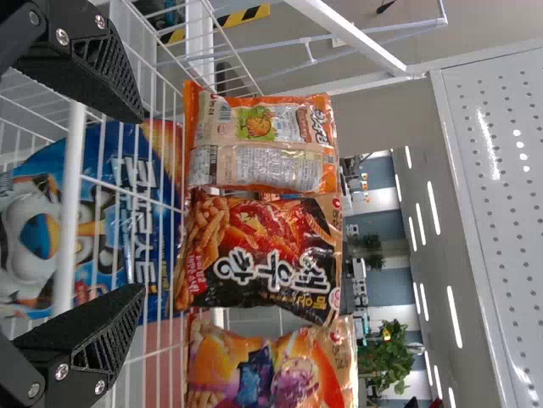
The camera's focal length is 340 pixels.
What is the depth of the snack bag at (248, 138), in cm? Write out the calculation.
Actual span ≈ 20.8 cm
Edge pixels: (186, 133), (336, 145)
Span in pixels = sqrt((336 - 186)^2 + (145 - 133)^2) = 150 px
Distance from the camera = focal length * actual span / span in pixels = 340 * 20.8 / 150 = 47.1 cm
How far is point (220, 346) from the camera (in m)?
0.375
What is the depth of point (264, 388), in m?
0.352
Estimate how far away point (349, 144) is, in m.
2.041
